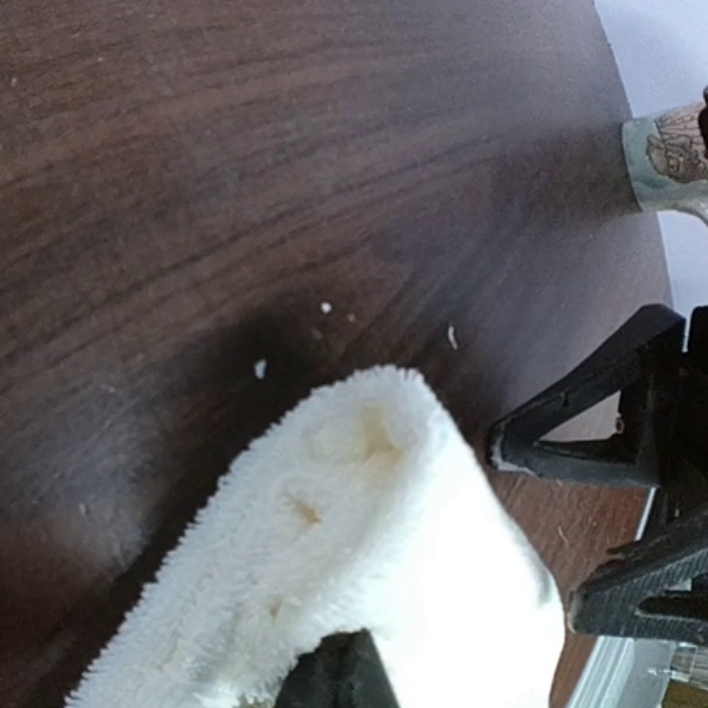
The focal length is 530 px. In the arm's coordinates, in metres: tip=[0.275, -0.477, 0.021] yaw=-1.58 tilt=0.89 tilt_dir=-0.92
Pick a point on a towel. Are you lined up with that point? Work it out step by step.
Towel: pixel (357, 519)
Where the gripper would land if it went straight down: (292, 631)
Gap right in the picture ≈ -0.009 m (measured parallel to the ground, though from here the point appears right of the landing spot)
Gap up in the picture ≈ 0.030 m
Picture right, in the arm's axes = (cos(yaw), sin(yaw)) = (cos(-1.58), sin(-1.58)) = (-0.009, -1.000)
Picture up, in the arm's axes = (-sin(yaw), cos(yaw)) = (1.000, -0.009)
Move = gap right · picture right + gap up · picture up = -0.009 · (-0.009, -1.000) + 0.030 · (1.000, -0.009) = (0.030, 0.009) m
Target = tip + move = (0.275, -0.477) + (0.030, 0.009) = (0.305, -0.468) m
Length of the move = √(0.030² + 0.009²) = 0.031 m
Lined up (within 0.02 m)? 0.031 ≥ 0.02, so no
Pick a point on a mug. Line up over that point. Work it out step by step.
Mug: pixel (669, 168)
Where the gripper would land if it went straight down: (292, 631)
Gap right in the picture ≈ 0.305 m
Gap up in the picture ≈ 0.217 m
Picture right, in the arm's axes = (cos(yaw), sin(yaw)) = (cos(-1.58), sin(-1.58)) = (-0.009, -1.000)
Picture up, in the arm's axes = (-sin(yaw), cos(yaw)) = (1.000, -0.009)
Move = gap right · picture right + gap up · picture up = 0.305 · (-0.009, -1.000) + 0.217 · (1.000, -0.009) = (0.214, -0.307) m
Target = tip + move = (0.275, -0.477) + (0.214, -0.307) = (0.489, -0.784) m
Length of the move = √(0.214² + (-0.307)²) = 0.374 m
Lined up before the move (within 0.02 m)? 0.374 ≥ 0.02, so no
